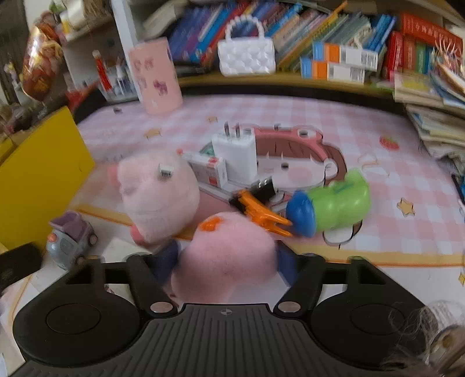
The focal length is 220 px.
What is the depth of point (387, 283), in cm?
5.8
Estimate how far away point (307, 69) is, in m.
0.38
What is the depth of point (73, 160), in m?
0.28
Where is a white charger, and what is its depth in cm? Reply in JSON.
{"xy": [235, 154], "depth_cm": 22.1}
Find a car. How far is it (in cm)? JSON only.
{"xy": [71, 242], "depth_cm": 17.5}
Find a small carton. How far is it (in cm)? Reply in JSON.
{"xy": [209, 171], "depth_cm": 23.4}
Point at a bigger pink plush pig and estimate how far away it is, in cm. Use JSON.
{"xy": [158, 197], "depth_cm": 16.2}
